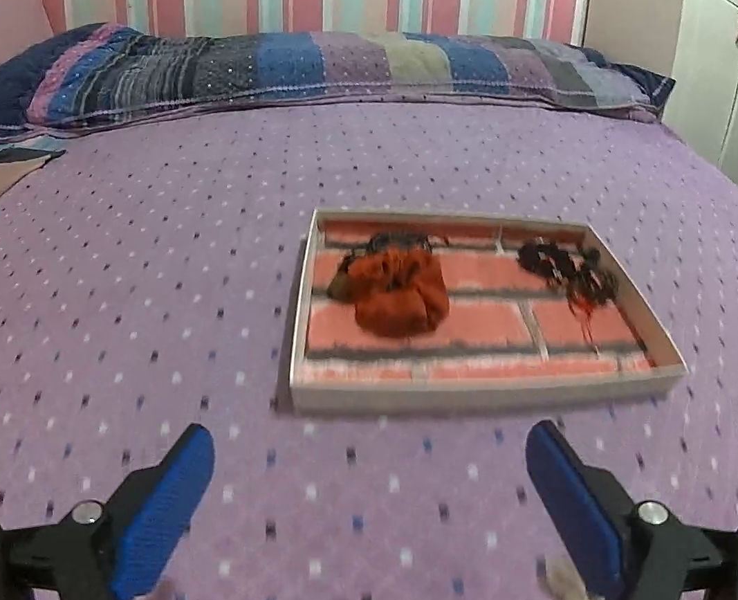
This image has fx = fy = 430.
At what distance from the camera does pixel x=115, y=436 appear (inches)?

10.5 inches

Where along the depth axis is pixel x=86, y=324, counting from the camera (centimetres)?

35.6 centimetres

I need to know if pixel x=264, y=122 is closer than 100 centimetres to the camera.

yes

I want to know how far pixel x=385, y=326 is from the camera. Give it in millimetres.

356 millimetres

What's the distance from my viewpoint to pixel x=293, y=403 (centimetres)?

29.3 centimetres

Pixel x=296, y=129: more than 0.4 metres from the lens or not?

yes

